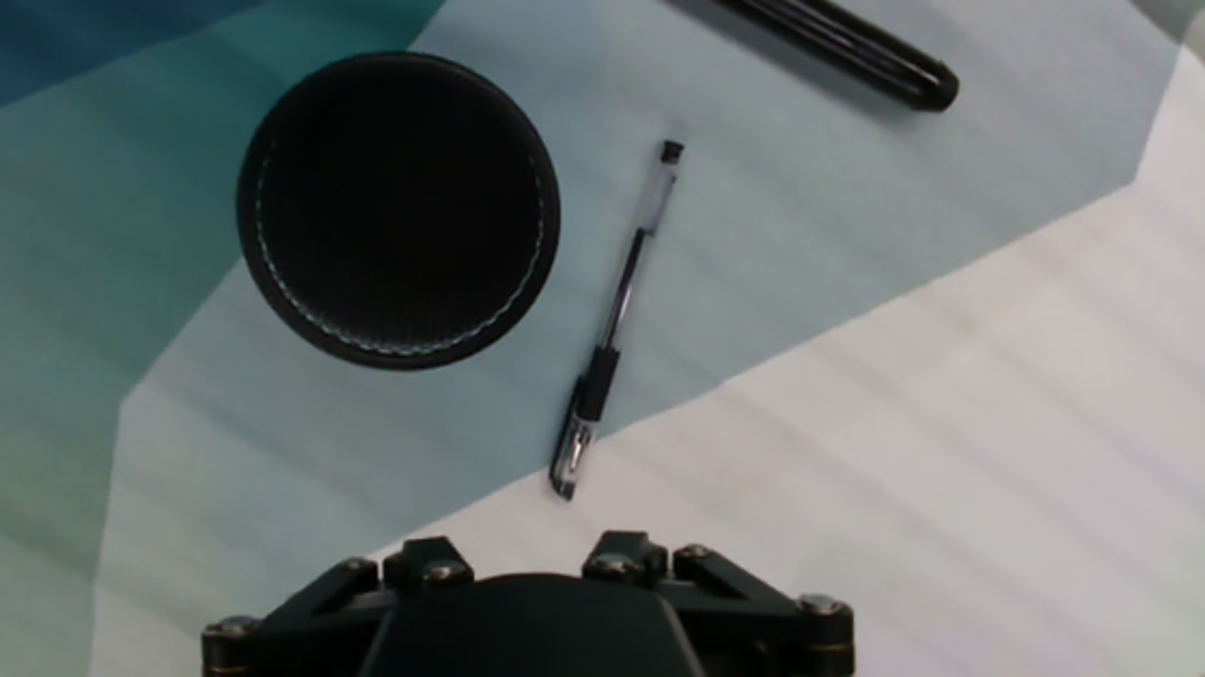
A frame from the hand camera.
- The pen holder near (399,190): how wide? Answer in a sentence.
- The physical width of the pen holder near (399,190) comes out to 90 millimeters.
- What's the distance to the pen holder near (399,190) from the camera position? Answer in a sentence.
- The range from the camera to the pen holder near (399,190) is 365 millimeters.
